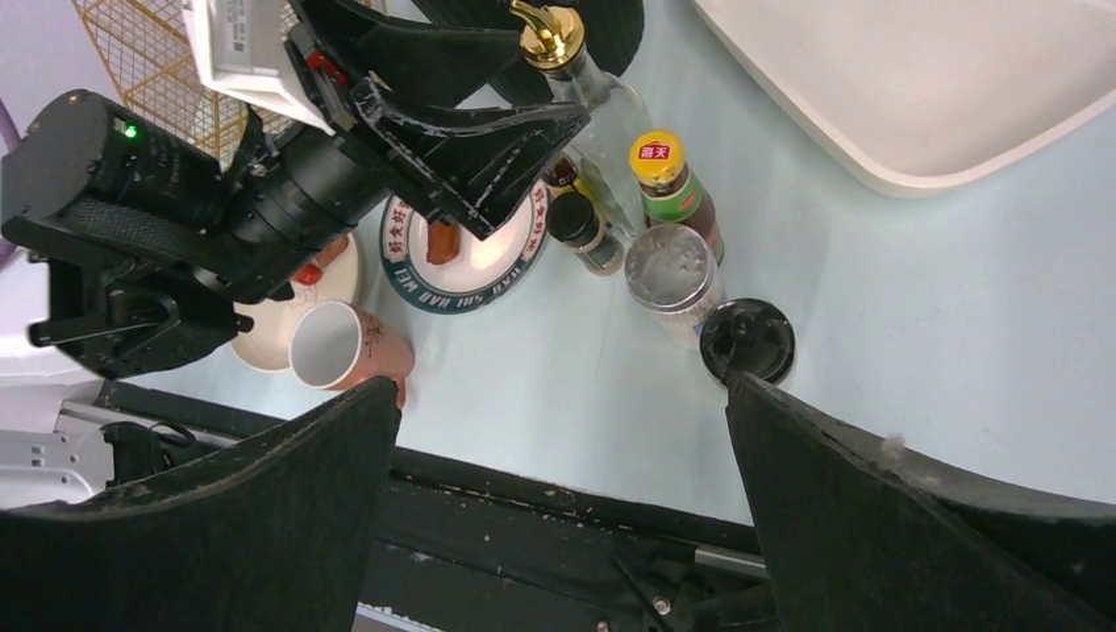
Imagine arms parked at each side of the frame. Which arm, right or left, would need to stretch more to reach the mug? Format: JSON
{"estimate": "right"}
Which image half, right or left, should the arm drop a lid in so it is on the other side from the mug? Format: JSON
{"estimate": "right"}
